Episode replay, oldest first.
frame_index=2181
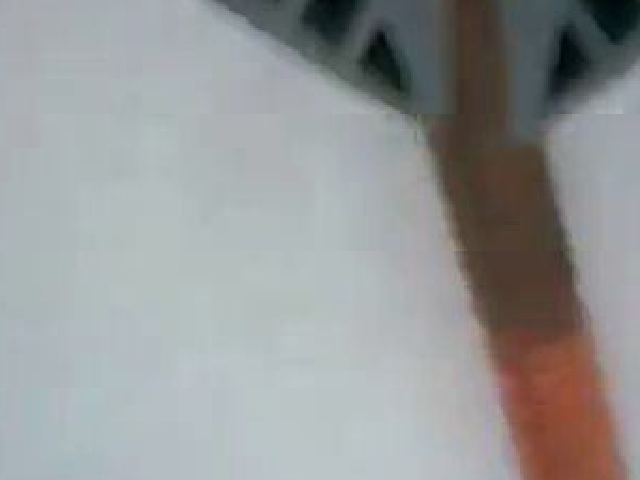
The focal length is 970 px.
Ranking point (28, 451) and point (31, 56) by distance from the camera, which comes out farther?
point (31, 56)
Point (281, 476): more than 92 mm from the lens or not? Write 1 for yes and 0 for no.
1
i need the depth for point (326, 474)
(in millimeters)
174 mm
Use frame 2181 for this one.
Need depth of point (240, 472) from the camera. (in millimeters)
173 mm
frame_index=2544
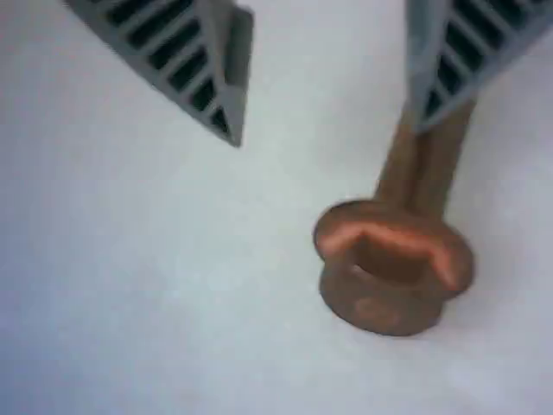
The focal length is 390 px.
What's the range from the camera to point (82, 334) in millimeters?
151 mm
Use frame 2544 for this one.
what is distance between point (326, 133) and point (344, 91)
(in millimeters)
15 mm
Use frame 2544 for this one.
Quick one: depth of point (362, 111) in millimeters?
138 mm
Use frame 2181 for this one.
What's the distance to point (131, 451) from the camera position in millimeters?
173 mm
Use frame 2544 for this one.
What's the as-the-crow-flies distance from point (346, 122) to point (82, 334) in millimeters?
126 mm
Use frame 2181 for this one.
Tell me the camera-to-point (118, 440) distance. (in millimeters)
173 mm
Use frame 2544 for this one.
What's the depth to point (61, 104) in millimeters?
110 mm
